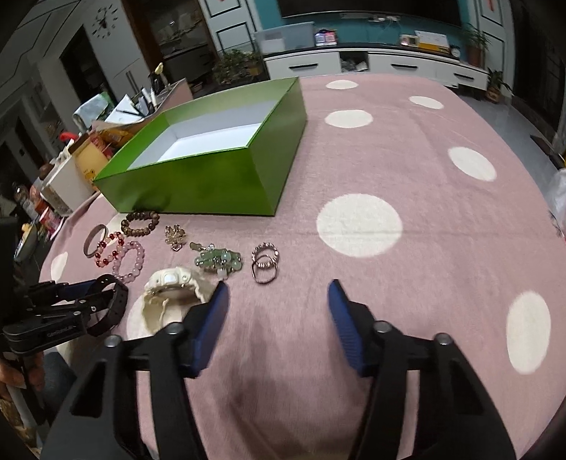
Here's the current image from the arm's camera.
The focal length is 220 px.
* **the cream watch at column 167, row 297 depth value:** 15.5 centimetres
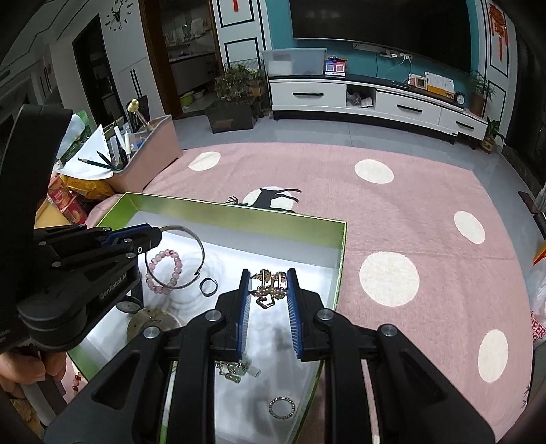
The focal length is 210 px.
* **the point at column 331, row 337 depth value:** 6.3 centimetres
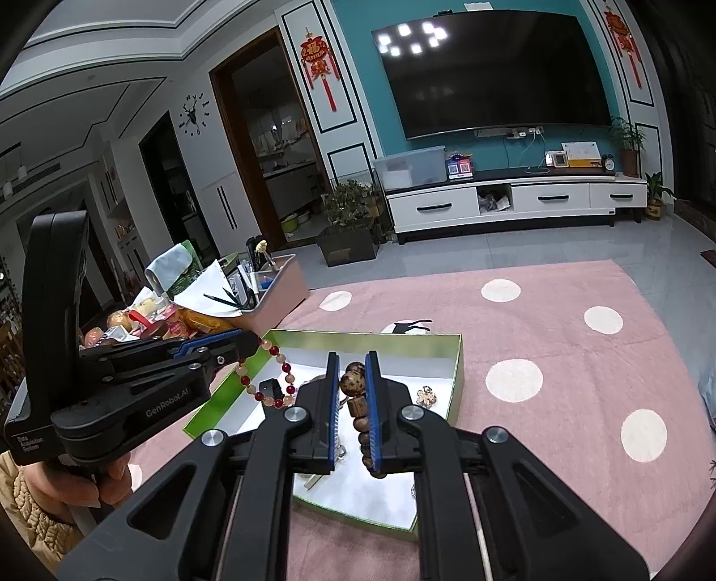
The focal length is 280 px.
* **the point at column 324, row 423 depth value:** 7.4 centimetres
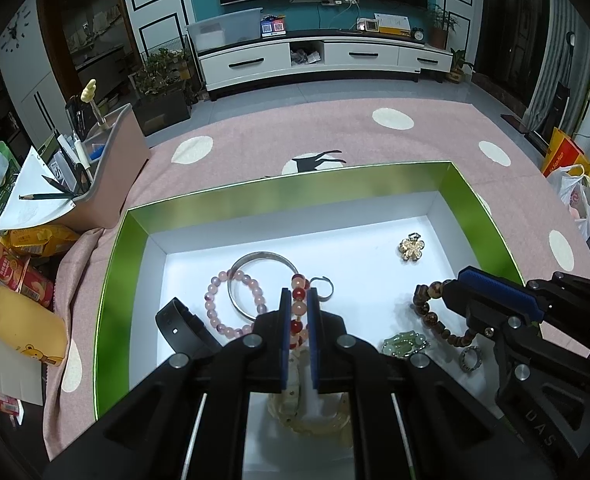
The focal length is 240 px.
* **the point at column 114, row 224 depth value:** 25.4 centimetres
